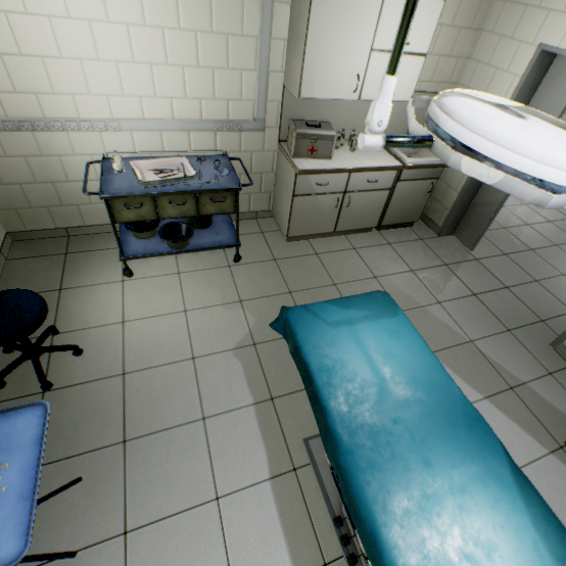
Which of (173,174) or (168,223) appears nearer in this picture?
(173,174)

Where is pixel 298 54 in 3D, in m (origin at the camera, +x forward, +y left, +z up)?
(2.69, -0.14, 1.90)

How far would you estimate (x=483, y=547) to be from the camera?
3.99 ft

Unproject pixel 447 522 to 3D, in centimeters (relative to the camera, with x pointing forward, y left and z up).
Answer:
(126, -65, -94)

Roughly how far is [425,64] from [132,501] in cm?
454

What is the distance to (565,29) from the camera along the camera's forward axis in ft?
8.54

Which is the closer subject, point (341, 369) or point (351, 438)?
point (351, 438)

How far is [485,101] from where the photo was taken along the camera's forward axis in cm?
103

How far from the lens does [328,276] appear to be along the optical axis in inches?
137

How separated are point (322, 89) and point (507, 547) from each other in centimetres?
319

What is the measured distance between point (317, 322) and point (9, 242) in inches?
127

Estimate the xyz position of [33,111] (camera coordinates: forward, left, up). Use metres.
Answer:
(2.69, 1.99, 1.37)

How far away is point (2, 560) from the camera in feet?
3.94

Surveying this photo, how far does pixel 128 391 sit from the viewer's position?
2413mm

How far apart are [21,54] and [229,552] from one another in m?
3.57

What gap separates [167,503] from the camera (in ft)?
6.47

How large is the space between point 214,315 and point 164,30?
91.1 inches

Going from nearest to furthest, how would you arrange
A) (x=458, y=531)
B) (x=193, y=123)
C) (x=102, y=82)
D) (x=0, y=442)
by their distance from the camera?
1. (x=458, y=531)
2. (x=0, y=442)
3. (x=102, y=82)
4. (x=193, y=123)

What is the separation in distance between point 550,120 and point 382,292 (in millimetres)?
1254

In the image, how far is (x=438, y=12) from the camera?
2.68 metres

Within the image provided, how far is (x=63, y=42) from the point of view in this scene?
245 cm

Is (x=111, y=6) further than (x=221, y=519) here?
Yes

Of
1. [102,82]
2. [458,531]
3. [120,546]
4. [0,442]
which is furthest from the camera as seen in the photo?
[102,82]
